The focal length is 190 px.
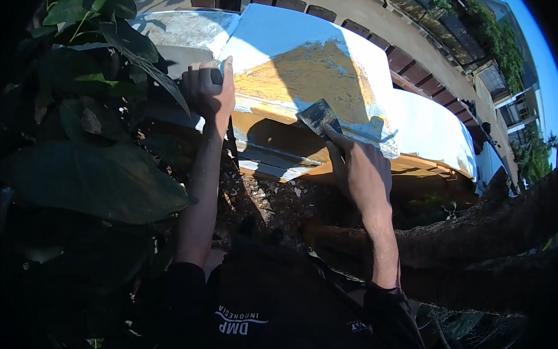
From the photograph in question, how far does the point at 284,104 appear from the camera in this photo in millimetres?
353

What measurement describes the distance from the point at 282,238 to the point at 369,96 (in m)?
1.262

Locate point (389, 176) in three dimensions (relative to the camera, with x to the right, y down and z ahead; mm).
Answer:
(170, 5, 258)

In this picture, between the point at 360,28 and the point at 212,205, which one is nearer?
the point at 212,205

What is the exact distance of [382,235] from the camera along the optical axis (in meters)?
0.242

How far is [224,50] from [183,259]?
1.421 ft

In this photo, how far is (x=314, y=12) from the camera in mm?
476

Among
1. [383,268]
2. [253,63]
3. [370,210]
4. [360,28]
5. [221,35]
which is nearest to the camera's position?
[370,210]

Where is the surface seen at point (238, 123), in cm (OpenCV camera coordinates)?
(-12.9, -16.1, 58.4)

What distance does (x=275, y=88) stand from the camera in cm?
33.8

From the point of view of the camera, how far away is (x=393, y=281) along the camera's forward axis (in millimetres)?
265

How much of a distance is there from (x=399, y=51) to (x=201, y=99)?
0.726 meters

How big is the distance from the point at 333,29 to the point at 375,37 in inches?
15.67

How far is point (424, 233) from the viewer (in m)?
0.271

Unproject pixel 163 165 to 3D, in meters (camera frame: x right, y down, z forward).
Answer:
(-0.197, -0.014, 0.282)

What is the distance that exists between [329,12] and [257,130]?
502 millimetres

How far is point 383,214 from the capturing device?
9.25 inches

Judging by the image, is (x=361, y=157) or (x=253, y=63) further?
(x=253, y=63)

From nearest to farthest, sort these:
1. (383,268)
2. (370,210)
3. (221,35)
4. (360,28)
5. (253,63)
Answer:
(370,210) < (383,268) < (253,63) < (221,35) < (360,28)

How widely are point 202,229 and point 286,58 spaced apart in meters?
0.353

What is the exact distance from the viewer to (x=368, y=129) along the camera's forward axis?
37.4cm

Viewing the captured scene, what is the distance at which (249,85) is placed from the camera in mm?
333

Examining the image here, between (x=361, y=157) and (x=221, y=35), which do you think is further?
(x=221, y=35)
